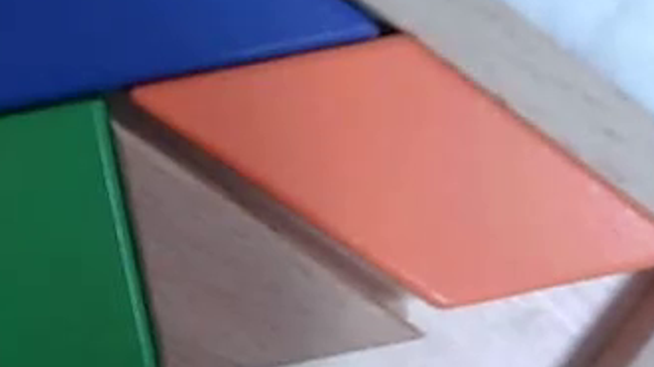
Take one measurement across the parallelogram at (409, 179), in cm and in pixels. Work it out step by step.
Real span ≈ 2.6 cm
Edge pixels: (357, 256), (473, 86)
Apparent span = √((473 - 357)² + (256 - 86)²) = 206 px
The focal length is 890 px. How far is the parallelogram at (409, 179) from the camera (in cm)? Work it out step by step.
Distance from the camera = focal length · real span / apparent span = 890 · 2.6 / 206 = 11.2 cm
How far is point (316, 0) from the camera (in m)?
0.11
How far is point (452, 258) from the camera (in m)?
0.12
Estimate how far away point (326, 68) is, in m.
0.11
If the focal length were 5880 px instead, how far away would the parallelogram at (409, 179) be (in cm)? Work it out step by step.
Distance from the camera = focal length · real span / apparent span = 5880 · 2.6 / 206 = 74.2 cm
